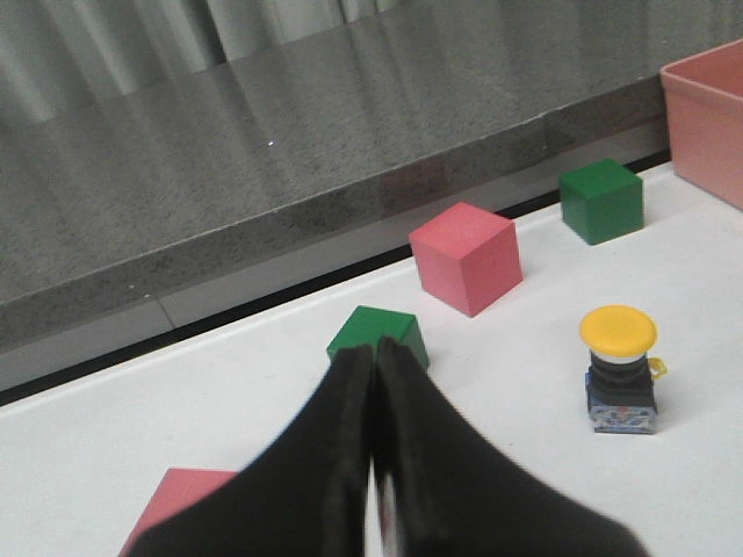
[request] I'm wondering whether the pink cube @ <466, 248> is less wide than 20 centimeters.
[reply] Yes
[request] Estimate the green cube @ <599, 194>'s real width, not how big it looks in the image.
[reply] About 6.8 centimeters
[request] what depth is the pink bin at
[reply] About 48.5 centimeters
